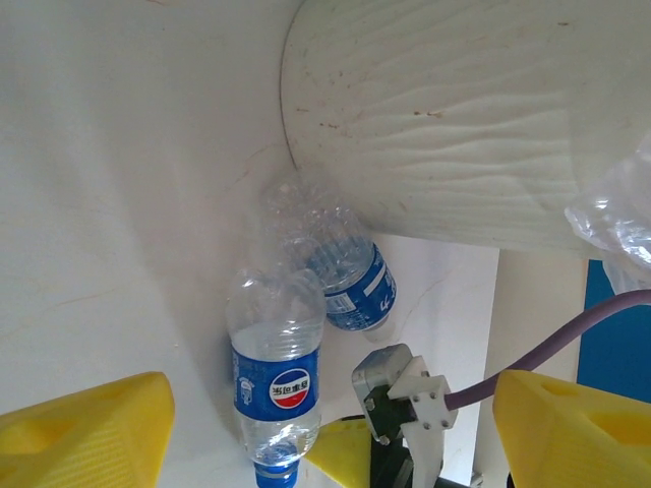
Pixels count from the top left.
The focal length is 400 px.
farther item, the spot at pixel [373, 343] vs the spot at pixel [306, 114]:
The spot at pixel [373, 343].
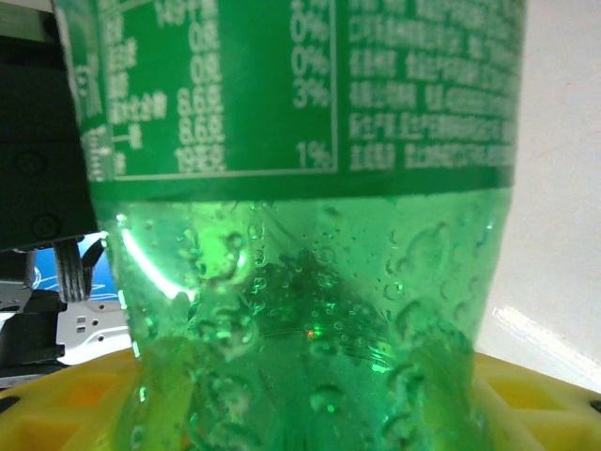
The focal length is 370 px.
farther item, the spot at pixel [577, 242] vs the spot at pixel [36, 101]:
The spot at pixel [577, 242].
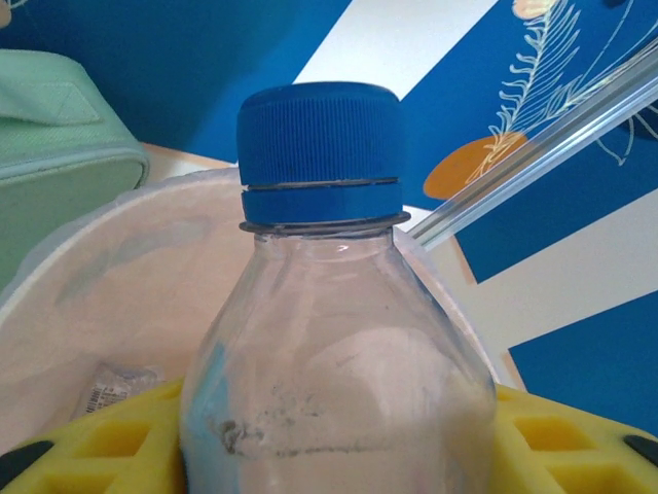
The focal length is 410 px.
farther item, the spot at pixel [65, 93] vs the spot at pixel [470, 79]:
The spot at pixel [470, 79].
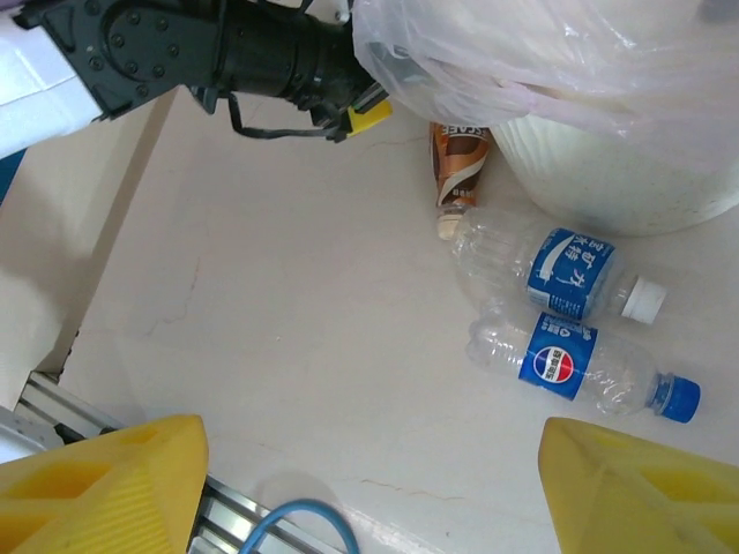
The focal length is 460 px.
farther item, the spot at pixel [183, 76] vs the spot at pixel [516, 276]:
The spot at pixel [516, 276].
